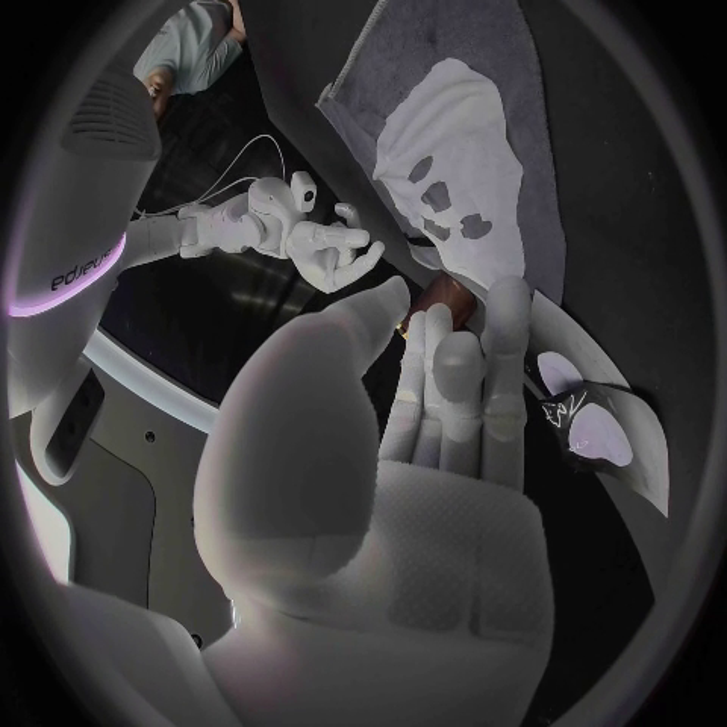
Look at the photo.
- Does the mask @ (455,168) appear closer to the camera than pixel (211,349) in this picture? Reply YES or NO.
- YES
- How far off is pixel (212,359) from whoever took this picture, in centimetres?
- Pixel (212,359) sits about 119.3 centimetres away.
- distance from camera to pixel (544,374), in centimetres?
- Close to 22.3 centimetres.
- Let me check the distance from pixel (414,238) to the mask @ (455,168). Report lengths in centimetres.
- The distance is about 19.0 centimetres.
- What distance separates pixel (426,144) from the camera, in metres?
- It's 0.138 metres away.
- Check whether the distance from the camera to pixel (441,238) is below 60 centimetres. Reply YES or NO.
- YES
